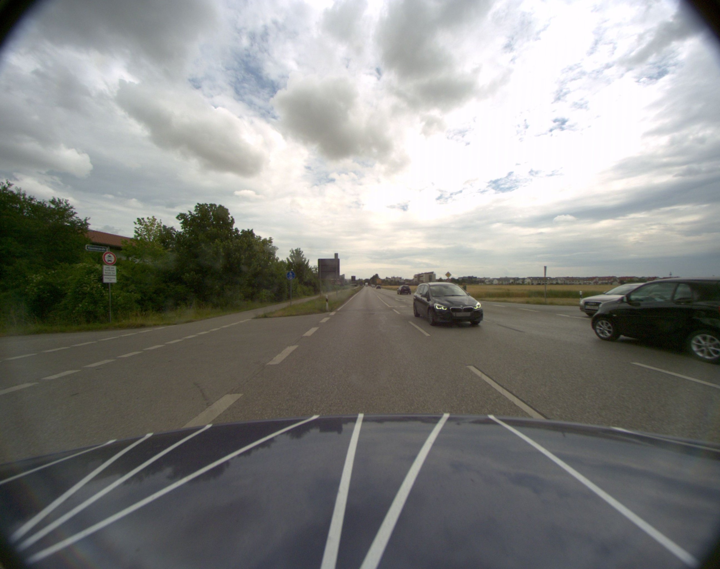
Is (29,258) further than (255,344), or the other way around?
(29,258)

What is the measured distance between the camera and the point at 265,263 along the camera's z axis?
27.8 meters

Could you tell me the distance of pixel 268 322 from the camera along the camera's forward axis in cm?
1213

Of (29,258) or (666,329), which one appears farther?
(29,258)

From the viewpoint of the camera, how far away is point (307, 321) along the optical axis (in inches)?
482

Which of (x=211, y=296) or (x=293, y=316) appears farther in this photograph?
(x=211, y=296)

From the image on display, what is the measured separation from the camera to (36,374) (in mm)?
5307

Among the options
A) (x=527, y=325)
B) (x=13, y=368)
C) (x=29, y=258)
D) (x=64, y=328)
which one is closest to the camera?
(x=13, y=368)

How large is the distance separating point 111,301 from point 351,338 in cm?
1173

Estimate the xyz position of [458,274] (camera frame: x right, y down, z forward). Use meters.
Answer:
(11.97, -1.57, 31.21)

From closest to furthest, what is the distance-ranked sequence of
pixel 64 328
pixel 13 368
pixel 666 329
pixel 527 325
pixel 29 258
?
pixel 666 329 < pixel 13 368 < pixel 527 325 < pixel 64 328 < pixel 29 258

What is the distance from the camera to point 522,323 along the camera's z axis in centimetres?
1003

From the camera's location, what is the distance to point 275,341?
26.3 ft

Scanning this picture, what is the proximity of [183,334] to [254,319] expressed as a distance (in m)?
3.47

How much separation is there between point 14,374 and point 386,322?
33.8 feet

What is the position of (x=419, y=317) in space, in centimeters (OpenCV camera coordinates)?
(275, 144, 1198)

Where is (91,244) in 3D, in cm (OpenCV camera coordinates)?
(-1698, -266, 1592)

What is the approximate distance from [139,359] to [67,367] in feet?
4.09

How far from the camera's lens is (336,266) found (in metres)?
30.4

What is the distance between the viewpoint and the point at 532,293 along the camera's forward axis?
28781 mm

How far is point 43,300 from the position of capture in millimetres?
10918

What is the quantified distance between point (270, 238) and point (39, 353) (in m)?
23.3

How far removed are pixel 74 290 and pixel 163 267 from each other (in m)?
7.37
